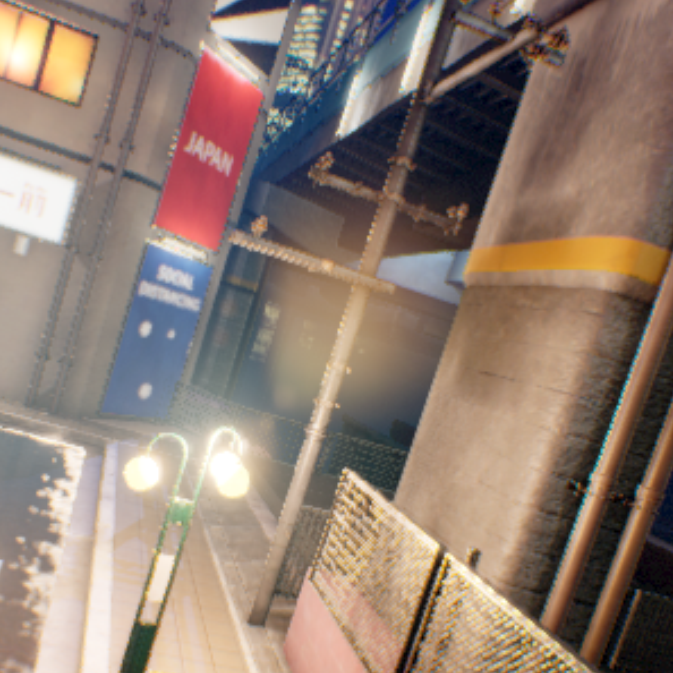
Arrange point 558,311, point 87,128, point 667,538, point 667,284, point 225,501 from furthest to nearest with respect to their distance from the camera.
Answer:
point 667,538, point 87,128, point 225,501, point 558,311, point 667,284

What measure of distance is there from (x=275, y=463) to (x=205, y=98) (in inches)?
355

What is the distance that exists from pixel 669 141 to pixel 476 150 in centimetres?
1239

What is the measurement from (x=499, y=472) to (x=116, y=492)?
265 inches

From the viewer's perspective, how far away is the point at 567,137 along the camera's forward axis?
27.8ft

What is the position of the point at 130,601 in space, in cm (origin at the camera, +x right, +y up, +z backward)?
(-230, -295, -760)

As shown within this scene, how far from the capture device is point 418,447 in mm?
9555

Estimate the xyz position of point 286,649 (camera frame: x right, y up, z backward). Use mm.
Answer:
(-547, -3381, -7458)

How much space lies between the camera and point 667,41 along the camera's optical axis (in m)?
7.40

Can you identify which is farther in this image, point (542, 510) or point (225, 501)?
point (225, 501)

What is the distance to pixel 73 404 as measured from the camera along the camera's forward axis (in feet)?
54.7

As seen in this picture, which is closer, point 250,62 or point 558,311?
point 558,311

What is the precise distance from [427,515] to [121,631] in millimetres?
3831

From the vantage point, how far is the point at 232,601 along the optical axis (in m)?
8.56

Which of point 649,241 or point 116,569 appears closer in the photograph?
point 649,241

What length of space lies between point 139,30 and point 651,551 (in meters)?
16.9

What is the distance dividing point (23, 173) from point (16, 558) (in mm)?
10337

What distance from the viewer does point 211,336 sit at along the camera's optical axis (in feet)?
105

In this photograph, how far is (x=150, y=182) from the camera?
55.9 ft

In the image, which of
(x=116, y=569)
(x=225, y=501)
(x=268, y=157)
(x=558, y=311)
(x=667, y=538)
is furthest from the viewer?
(x=268, y=157)

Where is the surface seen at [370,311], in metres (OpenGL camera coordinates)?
(3.25, 2.19, -77.23)

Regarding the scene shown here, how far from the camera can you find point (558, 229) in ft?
26.3

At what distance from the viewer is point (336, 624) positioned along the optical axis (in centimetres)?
596
